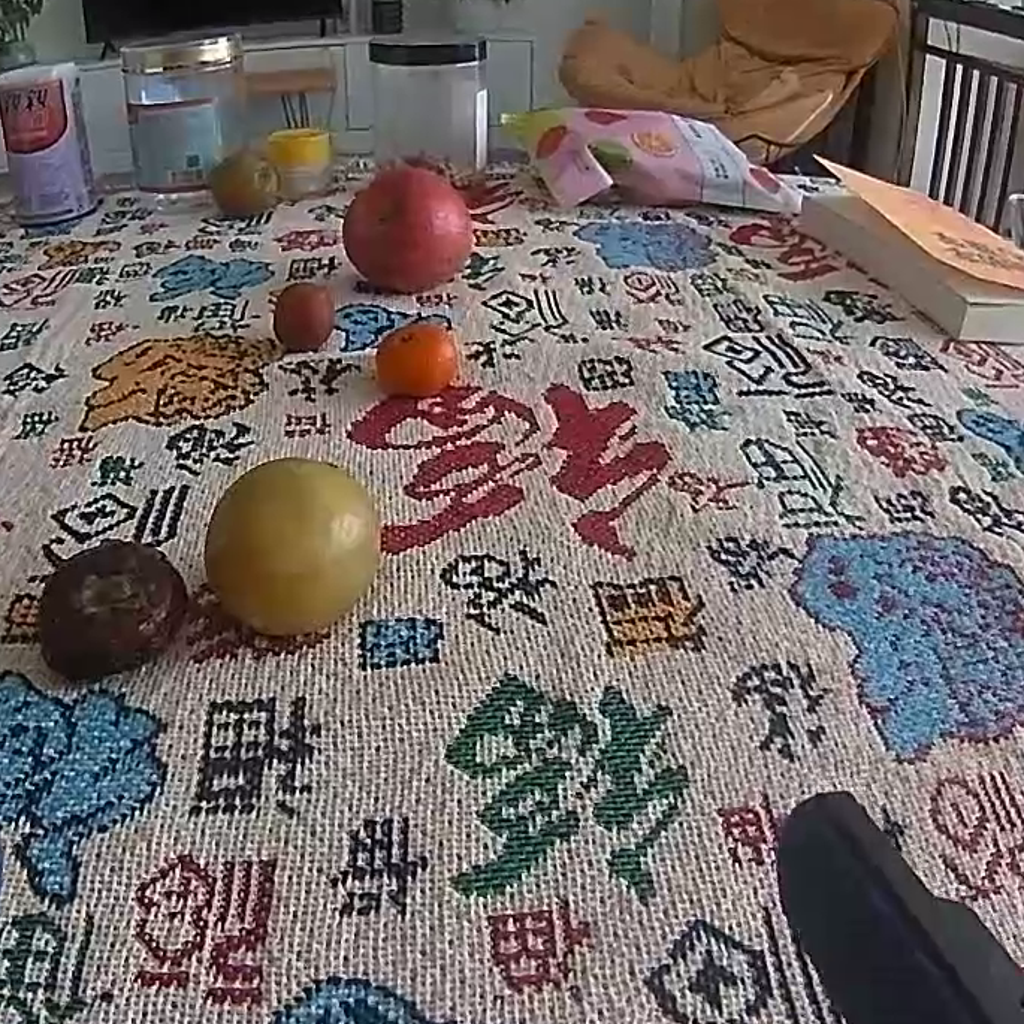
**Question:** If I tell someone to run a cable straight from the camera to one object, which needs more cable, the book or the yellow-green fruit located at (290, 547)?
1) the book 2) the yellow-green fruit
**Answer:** 1) the book

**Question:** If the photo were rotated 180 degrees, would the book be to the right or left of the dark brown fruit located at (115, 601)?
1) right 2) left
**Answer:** 2) left

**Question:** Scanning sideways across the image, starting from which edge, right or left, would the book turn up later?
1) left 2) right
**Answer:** 1) left

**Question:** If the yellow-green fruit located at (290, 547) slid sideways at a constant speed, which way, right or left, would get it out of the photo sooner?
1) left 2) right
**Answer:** 1) left

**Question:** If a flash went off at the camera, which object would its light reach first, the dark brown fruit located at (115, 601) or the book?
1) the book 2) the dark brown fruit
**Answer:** 2) the dark brown fruit

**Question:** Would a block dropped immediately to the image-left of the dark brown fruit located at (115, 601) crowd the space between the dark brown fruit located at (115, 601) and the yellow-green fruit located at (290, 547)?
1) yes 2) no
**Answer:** 2) no

